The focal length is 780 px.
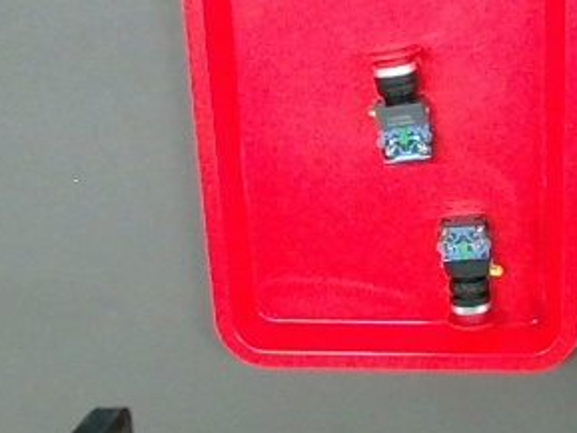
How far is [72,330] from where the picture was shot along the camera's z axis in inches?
25.75

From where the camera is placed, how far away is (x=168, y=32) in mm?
563

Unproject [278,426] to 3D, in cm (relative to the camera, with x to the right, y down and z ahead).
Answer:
(-0.6, 16.6, 63.4)

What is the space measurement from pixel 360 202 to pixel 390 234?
0.032 metres

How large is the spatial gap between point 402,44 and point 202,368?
299 mm

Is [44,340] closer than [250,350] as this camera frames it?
No

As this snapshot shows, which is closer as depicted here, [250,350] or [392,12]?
[392,12]

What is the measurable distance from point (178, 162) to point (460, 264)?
0.220 m

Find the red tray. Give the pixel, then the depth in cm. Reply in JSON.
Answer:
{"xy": [284, 76], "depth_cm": 55.1}

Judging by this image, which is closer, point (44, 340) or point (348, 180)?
point (348, 180)

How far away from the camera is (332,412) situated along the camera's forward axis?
2.029ft

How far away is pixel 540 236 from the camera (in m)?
0.536

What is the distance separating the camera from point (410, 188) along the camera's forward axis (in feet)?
1.810

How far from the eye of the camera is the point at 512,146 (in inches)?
20.61

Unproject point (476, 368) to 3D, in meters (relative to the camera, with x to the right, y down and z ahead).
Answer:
(0.135, 0.109, 0.551)

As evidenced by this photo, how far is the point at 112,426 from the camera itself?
0.152m

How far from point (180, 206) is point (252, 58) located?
126 mm

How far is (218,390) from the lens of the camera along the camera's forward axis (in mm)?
638
